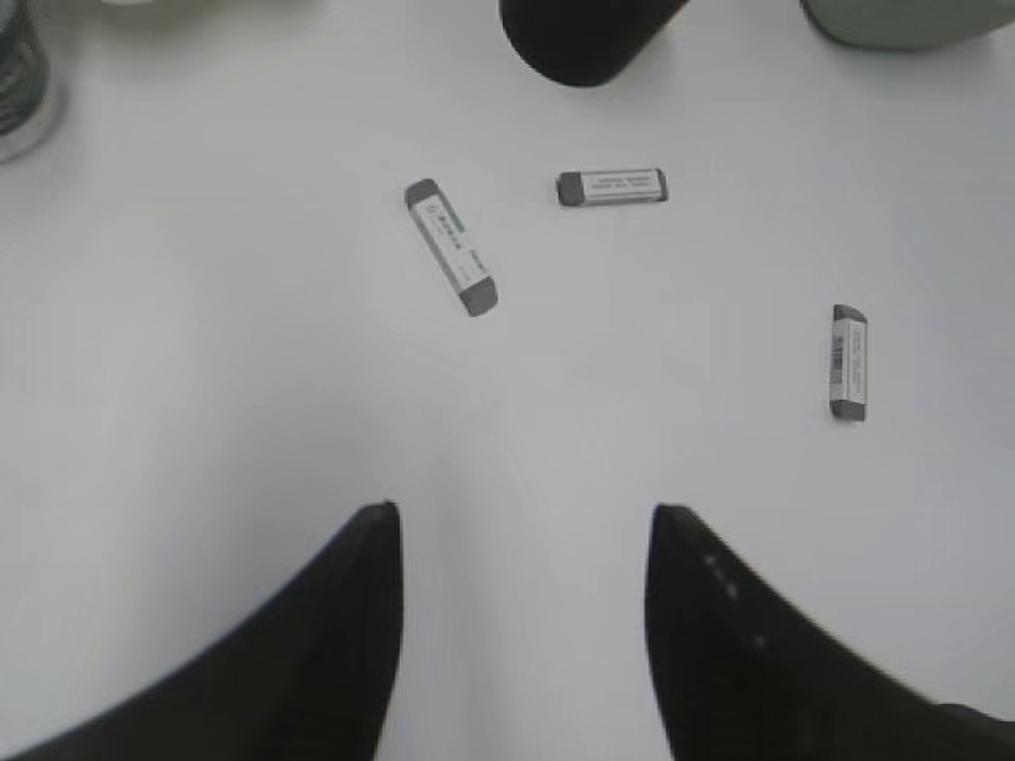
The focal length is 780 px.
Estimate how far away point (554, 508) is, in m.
0.352
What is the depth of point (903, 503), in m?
0.422
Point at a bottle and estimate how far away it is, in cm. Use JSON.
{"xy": [873, 27], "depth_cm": 45.0}
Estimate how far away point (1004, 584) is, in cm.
43.6
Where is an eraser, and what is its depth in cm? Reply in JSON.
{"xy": [438, 222], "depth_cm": 34.9}
